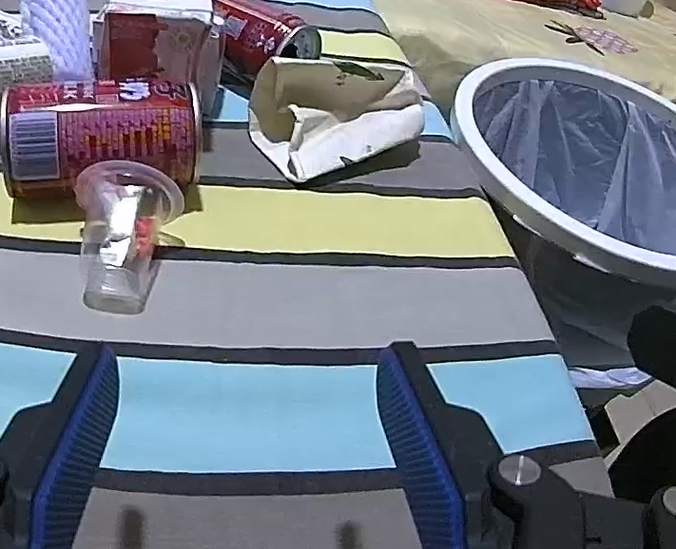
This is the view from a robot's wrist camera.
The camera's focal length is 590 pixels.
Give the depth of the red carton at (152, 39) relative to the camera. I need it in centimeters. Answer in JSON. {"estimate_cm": 24.8}
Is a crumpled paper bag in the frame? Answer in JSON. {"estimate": true}
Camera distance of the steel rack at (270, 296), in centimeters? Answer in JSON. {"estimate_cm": null}
